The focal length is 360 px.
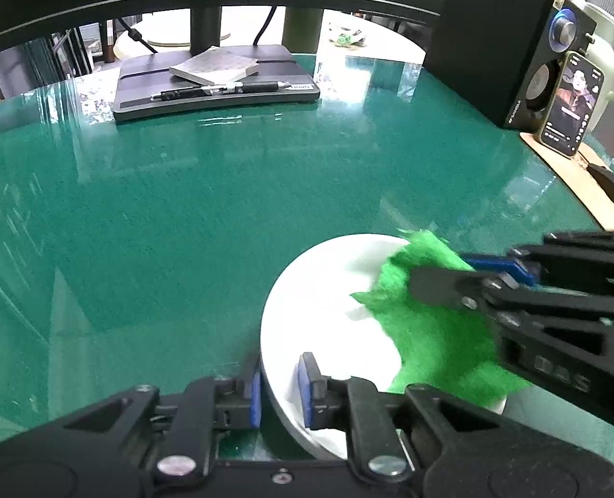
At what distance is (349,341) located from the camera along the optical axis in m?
0.170

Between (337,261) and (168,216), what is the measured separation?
136 mm

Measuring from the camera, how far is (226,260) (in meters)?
0.229

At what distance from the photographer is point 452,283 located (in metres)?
0.154

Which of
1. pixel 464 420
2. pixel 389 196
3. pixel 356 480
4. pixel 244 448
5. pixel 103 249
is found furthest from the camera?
pixel 389 196

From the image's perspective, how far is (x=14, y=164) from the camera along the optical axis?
26.5cm

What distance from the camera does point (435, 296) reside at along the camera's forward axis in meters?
0.162

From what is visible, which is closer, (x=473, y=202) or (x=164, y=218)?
(x=164, y=218)

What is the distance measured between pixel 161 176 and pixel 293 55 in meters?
0.334

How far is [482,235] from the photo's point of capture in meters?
0.287

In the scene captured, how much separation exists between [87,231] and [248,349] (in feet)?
0.490

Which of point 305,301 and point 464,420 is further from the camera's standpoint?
point 305,301

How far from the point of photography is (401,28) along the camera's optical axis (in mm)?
2396

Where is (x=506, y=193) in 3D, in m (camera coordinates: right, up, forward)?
(0.215, 0.063, 0.342)

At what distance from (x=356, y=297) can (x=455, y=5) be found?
0.542 metres

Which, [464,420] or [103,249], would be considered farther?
[103,249]

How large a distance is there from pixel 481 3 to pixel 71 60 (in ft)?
7.850

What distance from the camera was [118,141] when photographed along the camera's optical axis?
0.299m

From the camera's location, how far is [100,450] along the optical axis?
0.053 metres

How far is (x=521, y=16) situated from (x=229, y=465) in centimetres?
55.9

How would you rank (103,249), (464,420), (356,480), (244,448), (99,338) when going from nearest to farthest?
(356,480)
(464,420)
(244,448)
(99,338)
(103,249)

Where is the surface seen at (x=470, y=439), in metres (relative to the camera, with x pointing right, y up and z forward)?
(0.036, -0.040, 0.063)

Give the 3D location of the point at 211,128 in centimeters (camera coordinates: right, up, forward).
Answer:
(-9.1, 11.9, 32.7)
